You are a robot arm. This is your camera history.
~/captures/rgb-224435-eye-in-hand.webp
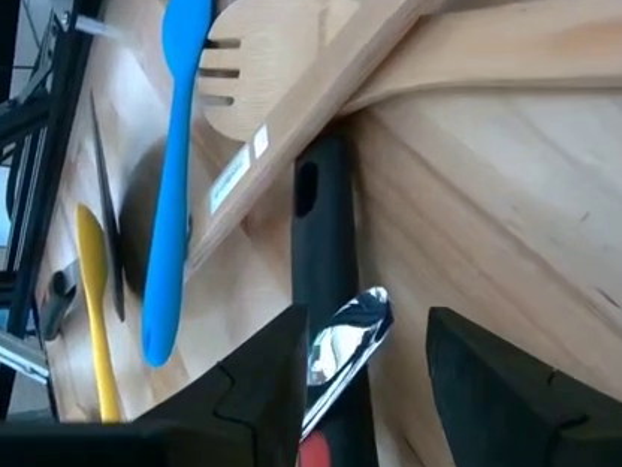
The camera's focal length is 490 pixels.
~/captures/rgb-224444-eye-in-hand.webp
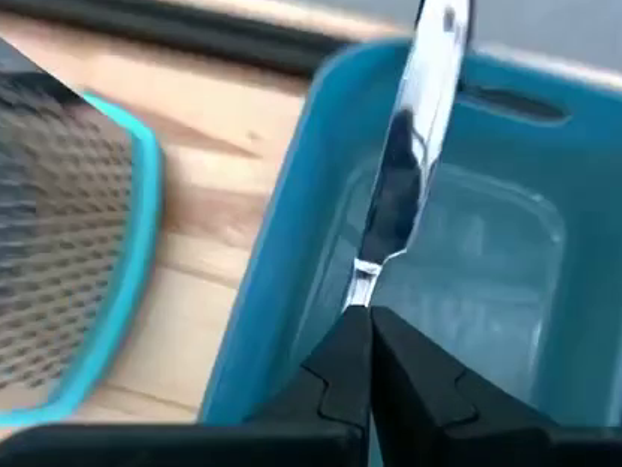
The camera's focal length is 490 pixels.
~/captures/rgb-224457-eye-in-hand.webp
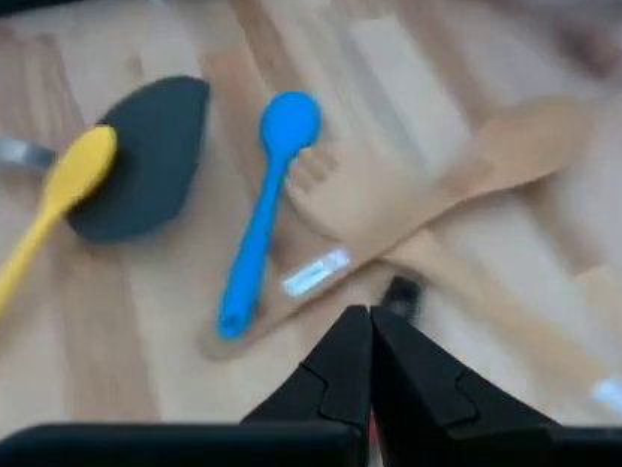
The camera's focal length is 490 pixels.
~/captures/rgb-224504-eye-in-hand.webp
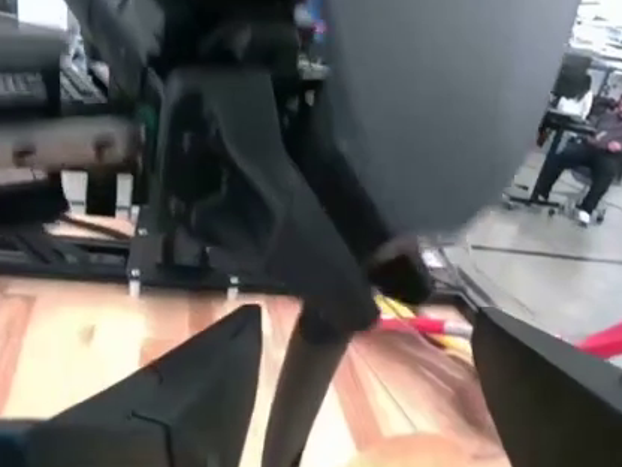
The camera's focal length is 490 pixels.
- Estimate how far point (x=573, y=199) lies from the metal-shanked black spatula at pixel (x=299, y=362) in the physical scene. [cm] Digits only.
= 571.6
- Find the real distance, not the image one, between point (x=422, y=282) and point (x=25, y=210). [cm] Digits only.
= 12.1
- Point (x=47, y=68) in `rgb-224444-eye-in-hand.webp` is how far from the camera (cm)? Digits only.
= 27.2
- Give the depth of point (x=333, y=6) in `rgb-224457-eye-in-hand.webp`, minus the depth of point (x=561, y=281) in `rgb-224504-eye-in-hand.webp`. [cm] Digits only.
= -295.3
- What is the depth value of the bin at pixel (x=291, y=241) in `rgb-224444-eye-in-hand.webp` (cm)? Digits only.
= 20.1
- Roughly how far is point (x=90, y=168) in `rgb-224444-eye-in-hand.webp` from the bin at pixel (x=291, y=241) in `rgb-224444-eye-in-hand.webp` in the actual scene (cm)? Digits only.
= 8.5
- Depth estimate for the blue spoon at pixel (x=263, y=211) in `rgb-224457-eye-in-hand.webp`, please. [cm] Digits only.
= 31.0
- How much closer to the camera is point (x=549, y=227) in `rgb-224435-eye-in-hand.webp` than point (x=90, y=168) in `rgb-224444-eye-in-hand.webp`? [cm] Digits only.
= 8.3
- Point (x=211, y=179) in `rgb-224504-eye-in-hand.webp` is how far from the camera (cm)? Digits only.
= 14.6
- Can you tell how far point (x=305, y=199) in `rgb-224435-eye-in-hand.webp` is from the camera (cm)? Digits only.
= 15.9
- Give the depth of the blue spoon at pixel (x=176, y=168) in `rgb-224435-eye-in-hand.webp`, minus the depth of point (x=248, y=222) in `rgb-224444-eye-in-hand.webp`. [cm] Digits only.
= -4.0
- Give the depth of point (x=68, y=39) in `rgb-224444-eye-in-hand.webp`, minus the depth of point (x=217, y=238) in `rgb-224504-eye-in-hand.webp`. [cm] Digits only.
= 12.7
